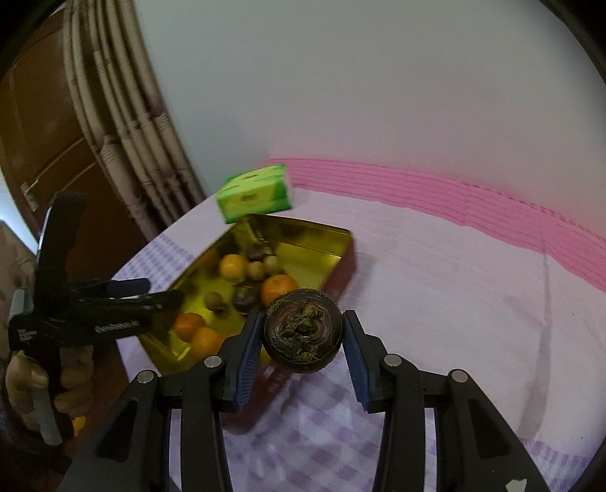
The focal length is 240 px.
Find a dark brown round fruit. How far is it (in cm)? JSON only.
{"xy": [303, 333], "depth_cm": 9.8}
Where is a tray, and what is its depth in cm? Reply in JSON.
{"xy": [303, 246], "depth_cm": 32.8}
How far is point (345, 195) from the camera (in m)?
0.422
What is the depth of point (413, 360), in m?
0.182
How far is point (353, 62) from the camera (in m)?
0.346
